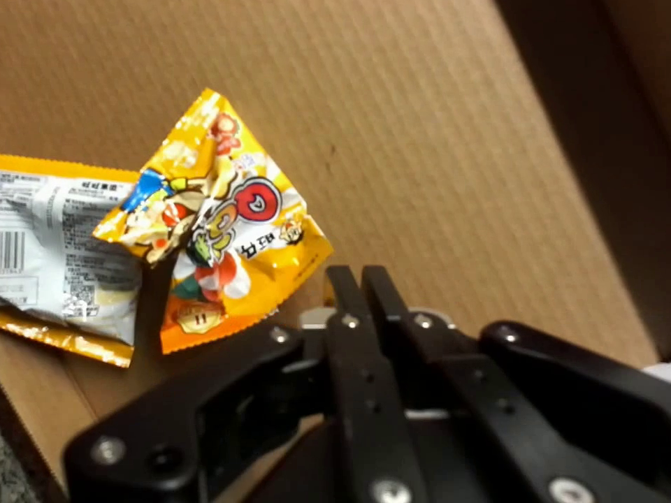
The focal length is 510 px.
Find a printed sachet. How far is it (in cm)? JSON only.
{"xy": [242, 237], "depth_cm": 22.0}
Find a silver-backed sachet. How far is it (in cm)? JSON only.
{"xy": [54, 252], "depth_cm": 25.7}
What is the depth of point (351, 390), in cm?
9.4
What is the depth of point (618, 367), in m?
0.11
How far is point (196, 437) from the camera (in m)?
0.09
